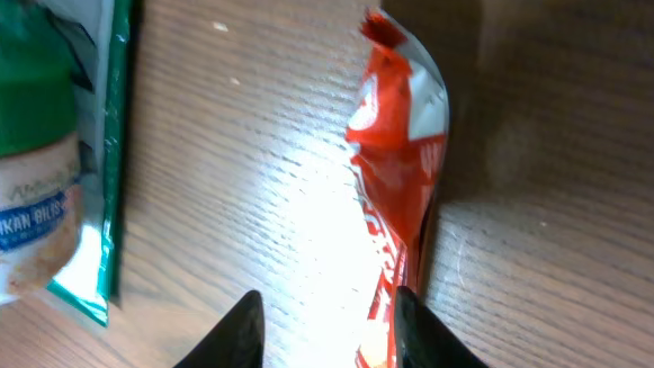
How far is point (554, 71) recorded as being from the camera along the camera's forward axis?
0.093m

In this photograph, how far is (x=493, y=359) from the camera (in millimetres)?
126

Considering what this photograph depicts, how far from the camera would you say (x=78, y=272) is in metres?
0.178

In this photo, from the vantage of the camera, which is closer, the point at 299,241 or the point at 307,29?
the point at 307,29

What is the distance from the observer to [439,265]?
0.122 metres

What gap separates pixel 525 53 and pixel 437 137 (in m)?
0.033

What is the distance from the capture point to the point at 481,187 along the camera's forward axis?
10.9cm

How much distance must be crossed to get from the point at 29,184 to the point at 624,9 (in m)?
0.174

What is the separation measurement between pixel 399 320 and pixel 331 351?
79mm

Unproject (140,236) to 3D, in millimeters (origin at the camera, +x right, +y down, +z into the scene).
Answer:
(-88, 25, 171)

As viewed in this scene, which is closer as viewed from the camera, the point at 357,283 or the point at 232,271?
the point at 357,283

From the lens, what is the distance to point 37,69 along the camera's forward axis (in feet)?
0.378

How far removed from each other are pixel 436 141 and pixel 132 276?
0.547ft

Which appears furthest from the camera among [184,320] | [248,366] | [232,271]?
[184,320]

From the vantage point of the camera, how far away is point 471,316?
4.88 inches

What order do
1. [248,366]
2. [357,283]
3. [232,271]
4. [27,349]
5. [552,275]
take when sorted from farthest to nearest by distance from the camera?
[27,349] → [232,271] → [357,283] → [552,275] → [248,366]

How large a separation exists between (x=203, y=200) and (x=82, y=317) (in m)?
0.137

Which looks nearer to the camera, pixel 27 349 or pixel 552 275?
pixel 552 275

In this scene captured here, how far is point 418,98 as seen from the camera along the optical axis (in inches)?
3.31

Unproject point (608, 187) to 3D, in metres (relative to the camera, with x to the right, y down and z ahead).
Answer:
(0.075, 0.001, 0.097)

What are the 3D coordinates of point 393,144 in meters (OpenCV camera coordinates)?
(0.016, -0.009, 0.088)

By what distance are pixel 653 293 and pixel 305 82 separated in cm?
11.7

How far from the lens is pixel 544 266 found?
4.32 inches
